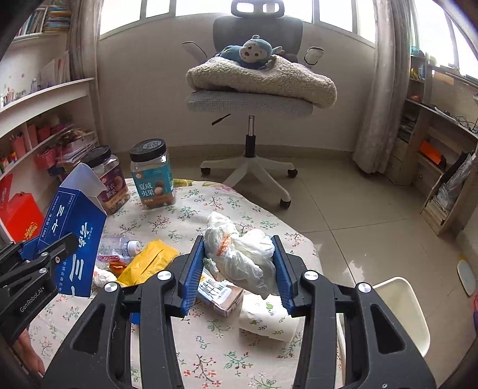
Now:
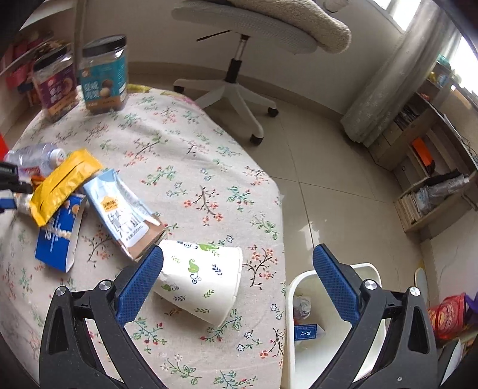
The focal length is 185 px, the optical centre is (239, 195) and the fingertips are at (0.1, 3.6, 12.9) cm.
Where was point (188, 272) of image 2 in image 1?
[266, 310]
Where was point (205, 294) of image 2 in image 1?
[279, 320]
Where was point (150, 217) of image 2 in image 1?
[229, 282]
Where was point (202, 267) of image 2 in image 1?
[274, 305]
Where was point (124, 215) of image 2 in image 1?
[210, 284]
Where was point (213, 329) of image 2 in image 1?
[285, 349]
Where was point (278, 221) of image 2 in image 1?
[318, 268]
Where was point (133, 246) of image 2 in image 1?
[224, 302]
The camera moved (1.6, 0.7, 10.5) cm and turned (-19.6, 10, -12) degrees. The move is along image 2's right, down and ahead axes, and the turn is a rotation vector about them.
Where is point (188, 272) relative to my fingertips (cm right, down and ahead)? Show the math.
Match in image 1: (266, 310)
Lens distortion: too large to triangulate
Depth: about 14.5 cm
Right of the camera: about -4.4 cm
Down from the camera: about 6.6 cm
From the fingertips = (right, down, depth) - fingertips = (-4.4, 6.6, 14.5) - (0.1, 3.6, 12.9) = (-4.5, 3.0, 1.6) cm
Is that point where the fingertips would close? no
